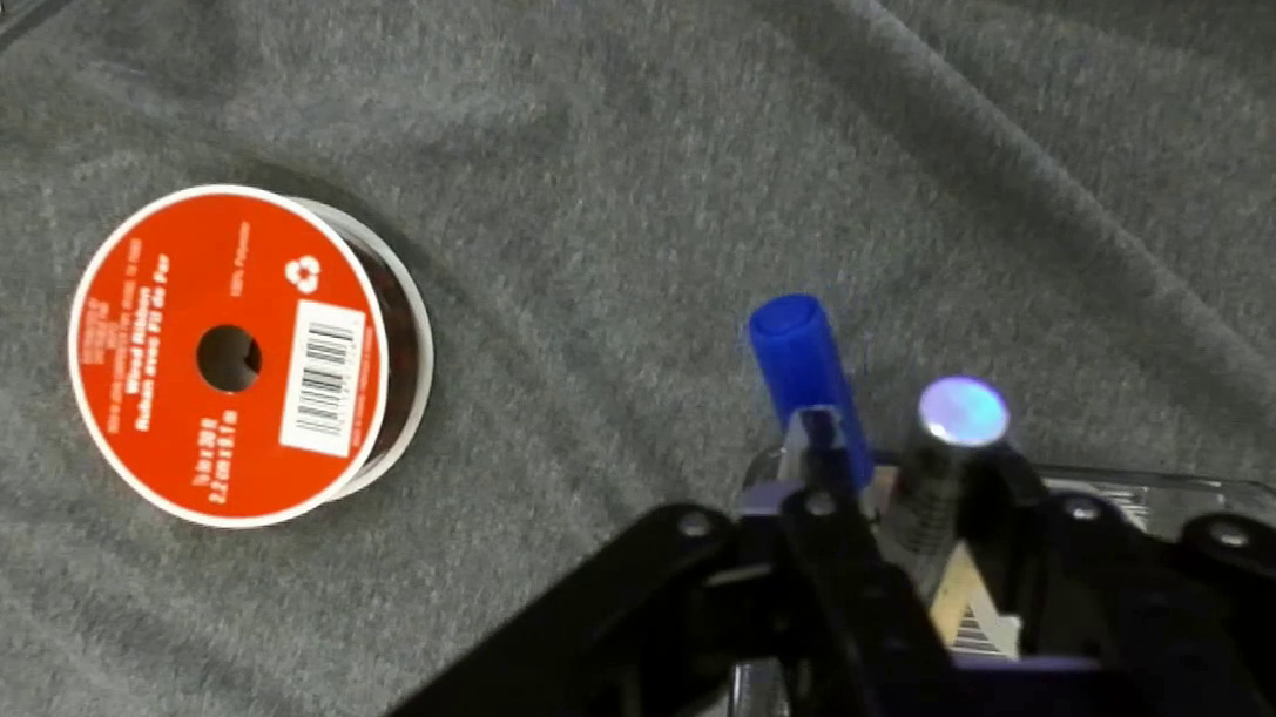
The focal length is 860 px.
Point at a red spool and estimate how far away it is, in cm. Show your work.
Pixel: (277, 360)
Endpoints: (83, 418), (409, 282)
Apparent size = √((409 − 83)² + (418 − 282)²) = 353 px
True size ≈ 10.6 cm
Depth = focal length × true size ÷ apparent size = 860 × 10.6 ÷ 353 = 25.8 cm
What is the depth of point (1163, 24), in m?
0.249
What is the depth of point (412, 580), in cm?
29.0
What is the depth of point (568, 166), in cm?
27.0
